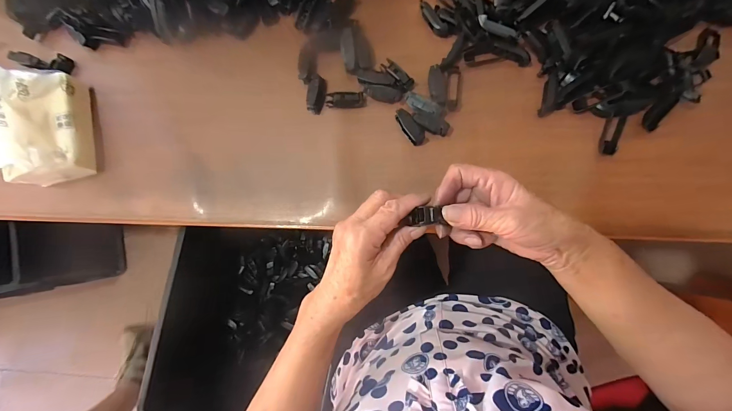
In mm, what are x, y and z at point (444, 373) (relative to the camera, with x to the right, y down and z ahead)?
(76, 165, 307)

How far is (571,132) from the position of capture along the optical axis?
0.377 m

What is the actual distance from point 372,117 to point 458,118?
11.0 centimetres

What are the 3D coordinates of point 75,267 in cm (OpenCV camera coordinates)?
(-86.6, 18.4, 93.5)

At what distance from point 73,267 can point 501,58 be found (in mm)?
1224

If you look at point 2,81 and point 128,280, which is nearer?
point 2,81

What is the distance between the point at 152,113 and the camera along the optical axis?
44.5cm

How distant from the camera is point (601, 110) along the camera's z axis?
36.8 centimetres

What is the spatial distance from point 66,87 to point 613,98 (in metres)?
0.697

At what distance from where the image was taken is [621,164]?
367 mm

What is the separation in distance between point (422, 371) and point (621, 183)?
312mm

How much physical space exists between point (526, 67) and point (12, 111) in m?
0.643

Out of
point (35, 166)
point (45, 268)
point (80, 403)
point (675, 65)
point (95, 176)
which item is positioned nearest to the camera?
point (675, 65)

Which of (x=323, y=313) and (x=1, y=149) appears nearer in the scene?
(x=323, y=313)

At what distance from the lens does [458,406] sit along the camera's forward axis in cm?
26.7

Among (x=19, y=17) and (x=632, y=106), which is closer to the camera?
(x=632, y=106)

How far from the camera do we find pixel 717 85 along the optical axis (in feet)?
1.188

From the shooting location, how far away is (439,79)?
1.291ft

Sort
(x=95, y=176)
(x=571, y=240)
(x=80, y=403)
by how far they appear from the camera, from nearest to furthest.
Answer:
(x=571, y=240)
(x=95, y=176)
(x=80, y=403)

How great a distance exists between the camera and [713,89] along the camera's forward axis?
14.26 inches

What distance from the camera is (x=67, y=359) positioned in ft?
3.582

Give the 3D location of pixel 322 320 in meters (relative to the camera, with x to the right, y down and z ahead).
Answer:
(-0.040, 0.106, 0.287)

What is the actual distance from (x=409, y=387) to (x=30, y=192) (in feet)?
1.914
